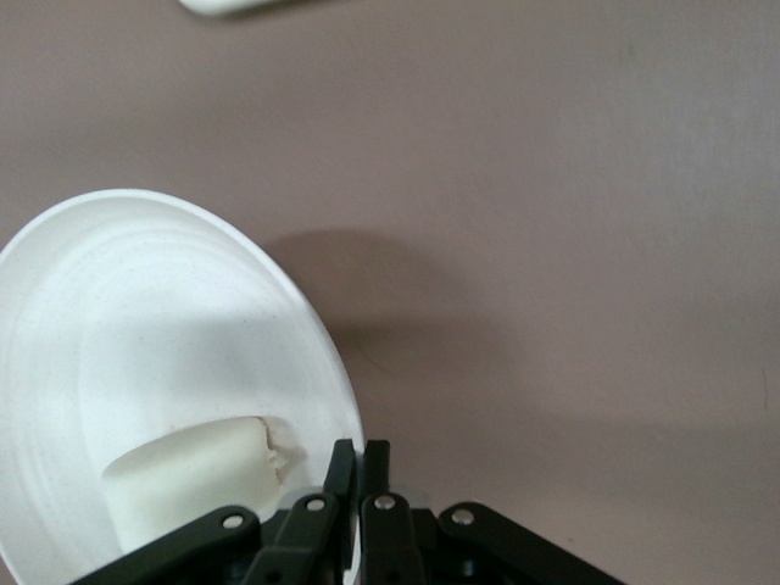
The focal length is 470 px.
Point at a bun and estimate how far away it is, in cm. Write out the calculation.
Position in the image: (189, 482)
Opposite edges: (106, 502), (287, 457)
Size in pixels = √((287 − 106)² + (502 − 457)²) = 187 px
Actual size ≈ 7.0 cm
Depth = focal length × actual size ÷ size in pixels = 470 × 7.0 ÷ 187 = 17.6 cm
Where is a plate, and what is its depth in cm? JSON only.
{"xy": [146, 317], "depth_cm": 19.7}
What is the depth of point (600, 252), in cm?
22.1
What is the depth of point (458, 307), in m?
0.24
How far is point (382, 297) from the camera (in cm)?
24.9
